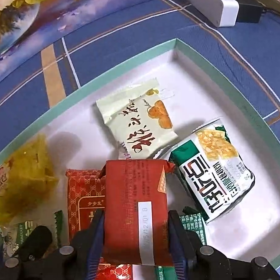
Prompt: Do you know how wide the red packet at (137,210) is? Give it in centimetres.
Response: Around 4 cm.

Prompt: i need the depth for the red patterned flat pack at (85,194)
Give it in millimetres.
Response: Around 156 mm.

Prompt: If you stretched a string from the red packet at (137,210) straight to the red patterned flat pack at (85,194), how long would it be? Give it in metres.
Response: Around 0.06 m.

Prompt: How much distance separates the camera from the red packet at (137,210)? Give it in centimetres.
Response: Around 11 cm.

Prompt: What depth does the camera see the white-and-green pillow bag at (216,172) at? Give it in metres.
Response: Around 0.13 m.

